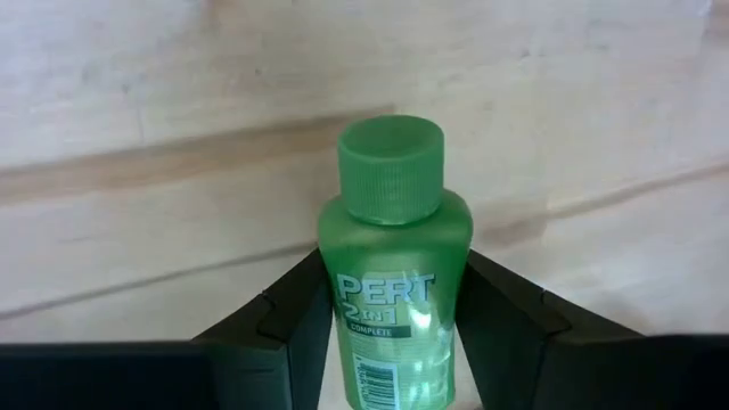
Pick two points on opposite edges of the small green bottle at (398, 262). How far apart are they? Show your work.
Physical size ≈ 3.3 cm
Opposite edges: (325, 262), (465, 262)
Apparent size = 465 - 325 = 140 px
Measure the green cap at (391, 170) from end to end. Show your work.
Physical size ≈ 2.3 cm
Opposite edges: (340, 170), (442, 170)
Apparent size = 442 - 340 = 102 px
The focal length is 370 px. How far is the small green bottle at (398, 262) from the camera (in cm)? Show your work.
Depth = focal length · physical size / apparent size = 370 · 3.3 / 140 = 8.7 cm
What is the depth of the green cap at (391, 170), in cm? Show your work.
Depth = focal length · physical size / apparent size = 370 · 2.3 / 102 = 8.3 cm
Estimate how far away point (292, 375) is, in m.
0.06
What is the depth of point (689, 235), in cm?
19.0
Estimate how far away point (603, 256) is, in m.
0.18
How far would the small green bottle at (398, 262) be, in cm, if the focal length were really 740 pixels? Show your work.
Depth = focal length · physical size / apparent size = 740 · 3.3 / 140 = 17.4 cm
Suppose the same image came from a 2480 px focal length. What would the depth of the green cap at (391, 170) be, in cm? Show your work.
Depth = focal length · physical size / apparent size = 2480 · 2.3 / 102 = 55.9 cm
